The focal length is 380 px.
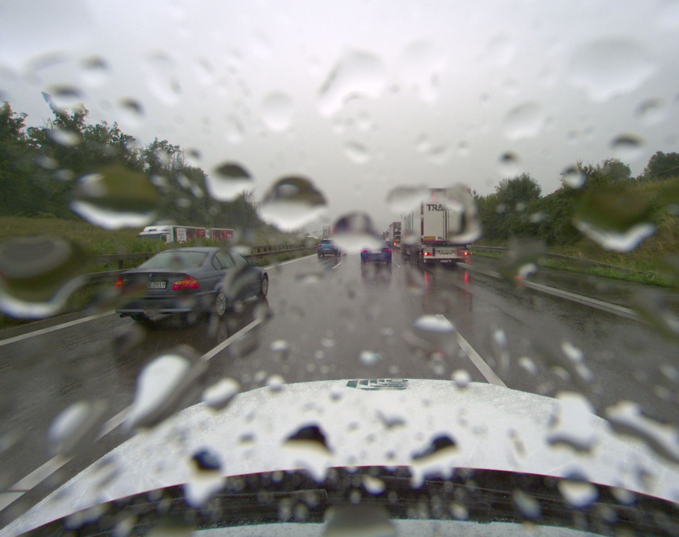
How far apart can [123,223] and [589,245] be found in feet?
228

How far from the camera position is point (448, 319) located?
6.85m

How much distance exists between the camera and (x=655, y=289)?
1140cm

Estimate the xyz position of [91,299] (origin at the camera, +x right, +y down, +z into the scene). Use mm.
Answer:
(-5866, 673, 9752)

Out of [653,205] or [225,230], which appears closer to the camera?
[653,205]

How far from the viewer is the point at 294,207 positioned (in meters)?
64.0

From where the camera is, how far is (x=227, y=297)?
751cm

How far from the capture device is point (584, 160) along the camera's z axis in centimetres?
2418

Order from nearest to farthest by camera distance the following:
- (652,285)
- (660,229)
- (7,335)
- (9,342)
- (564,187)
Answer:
(9,342), (7,335), (652,285), (660,229), (564,187)

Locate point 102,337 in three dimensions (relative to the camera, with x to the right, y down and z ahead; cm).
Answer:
(-378, 107, 662)

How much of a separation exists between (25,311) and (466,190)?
1721cm

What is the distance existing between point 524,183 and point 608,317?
31.1 m

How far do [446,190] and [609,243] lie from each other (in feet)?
31.8

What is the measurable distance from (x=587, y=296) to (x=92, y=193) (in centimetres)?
7953

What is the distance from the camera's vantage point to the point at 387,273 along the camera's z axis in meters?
20.5

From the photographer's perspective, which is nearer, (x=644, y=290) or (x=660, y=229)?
(x=644, y=290)

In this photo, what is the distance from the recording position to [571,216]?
23.0 meters

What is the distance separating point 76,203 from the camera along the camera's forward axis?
65.6 m

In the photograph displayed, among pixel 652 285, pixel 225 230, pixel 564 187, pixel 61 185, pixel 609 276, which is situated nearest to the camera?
pixel 652 285

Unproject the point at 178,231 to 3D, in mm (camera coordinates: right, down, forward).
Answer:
(-16138, -3874, 39921)

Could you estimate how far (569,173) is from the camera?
950 inches

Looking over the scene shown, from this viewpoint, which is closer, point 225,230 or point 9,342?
point 9,342

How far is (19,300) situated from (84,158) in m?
72.3
